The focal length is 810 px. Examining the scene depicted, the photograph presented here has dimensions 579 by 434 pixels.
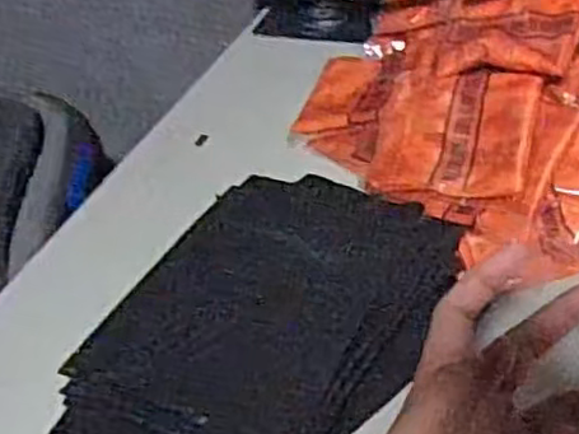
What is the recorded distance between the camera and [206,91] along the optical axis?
0.78 m

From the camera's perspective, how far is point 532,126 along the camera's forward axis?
0.59m

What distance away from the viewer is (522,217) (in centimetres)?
56.9

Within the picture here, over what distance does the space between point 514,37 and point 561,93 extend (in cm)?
5.9

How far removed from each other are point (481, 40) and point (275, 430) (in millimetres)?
347

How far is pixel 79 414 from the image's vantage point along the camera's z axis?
529 millimetres

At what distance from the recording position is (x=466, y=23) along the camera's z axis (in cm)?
67.3

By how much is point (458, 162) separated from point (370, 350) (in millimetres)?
175

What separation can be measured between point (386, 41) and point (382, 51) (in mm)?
12

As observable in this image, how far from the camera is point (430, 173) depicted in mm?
606

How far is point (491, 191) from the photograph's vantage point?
0.58m

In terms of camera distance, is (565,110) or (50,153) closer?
(565,110)

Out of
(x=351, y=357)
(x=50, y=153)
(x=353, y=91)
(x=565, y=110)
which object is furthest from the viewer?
(x=50, y=153)

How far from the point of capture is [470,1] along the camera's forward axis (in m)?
0.68

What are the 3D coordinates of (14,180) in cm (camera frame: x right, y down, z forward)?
(-33.1, -4.9, 115.7)

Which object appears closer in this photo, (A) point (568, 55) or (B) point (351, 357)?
(B) point (351, 357)

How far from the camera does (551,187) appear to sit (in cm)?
57.5

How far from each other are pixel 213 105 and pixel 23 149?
0.46m

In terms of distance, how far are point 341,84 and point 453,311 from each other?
0.41m

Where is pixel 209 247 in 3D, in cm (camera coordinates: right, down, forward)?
(-4.8, 2.0, 57.3)

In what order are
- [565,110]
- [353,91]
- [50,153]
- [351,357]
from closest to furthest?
[351,357] < [565,110] < [353,91] < [50,153]

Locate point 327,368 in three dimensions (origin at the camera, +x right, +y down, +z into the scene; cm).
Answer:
(2.5, 8.9, 49.6)

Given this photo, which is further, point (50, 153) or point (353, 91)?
point (50, 153)
